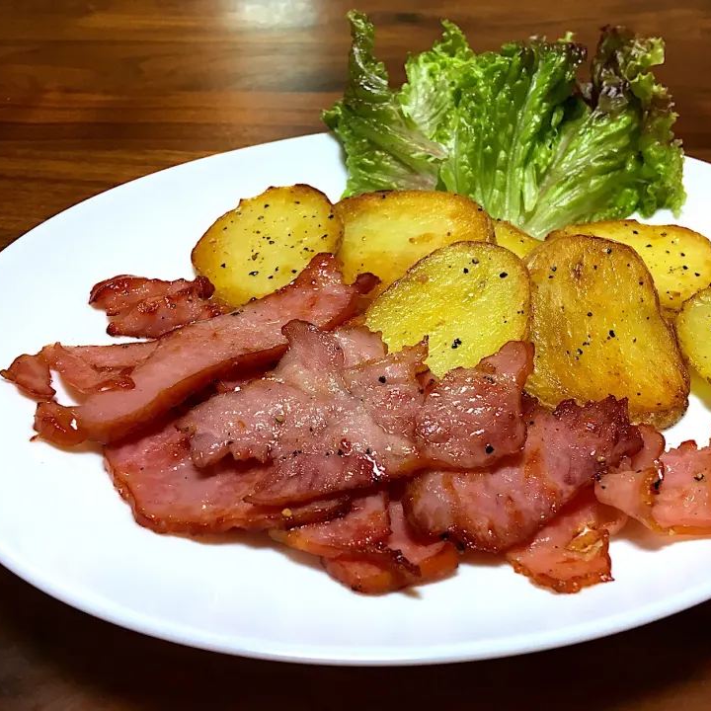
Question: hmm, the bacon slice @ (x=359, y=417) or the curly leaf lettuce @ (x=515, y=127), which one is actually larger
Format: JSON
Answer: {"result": "curly leaf lettuce"}

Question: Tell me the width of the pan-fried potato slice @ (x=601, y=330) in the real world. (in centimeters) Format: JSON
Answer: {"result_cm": 4.6}

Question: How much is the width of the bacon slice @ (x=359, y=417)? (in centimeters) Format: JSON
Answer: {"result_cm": 4.0}

